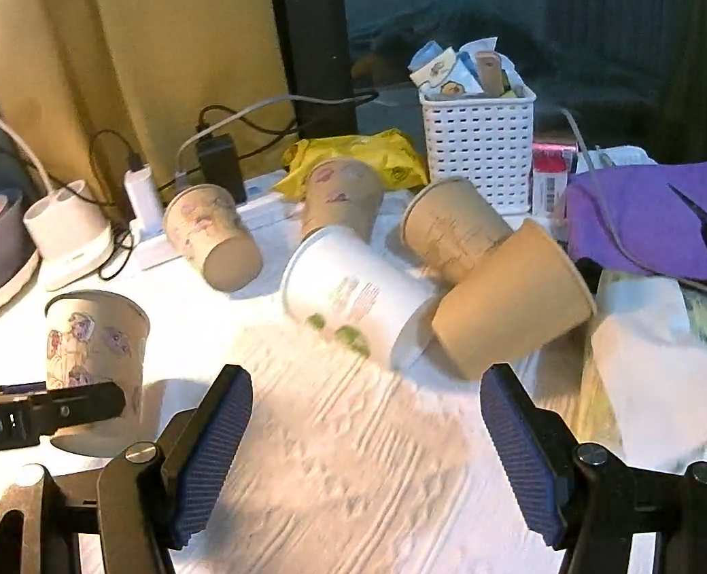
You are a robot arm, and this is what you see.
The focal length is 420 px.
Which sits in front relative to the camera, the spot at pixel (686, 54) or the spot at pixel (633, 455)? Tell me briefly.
Going with the spot at pixel (633, 455).
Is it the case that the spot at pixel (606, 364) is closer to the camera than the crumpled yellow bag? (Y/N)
Y
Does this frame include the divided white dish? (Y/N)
N
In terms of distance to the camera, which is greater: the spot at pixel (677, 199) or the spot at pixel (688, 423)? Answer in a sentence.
The farther one is the spot at pixel (677, 199).
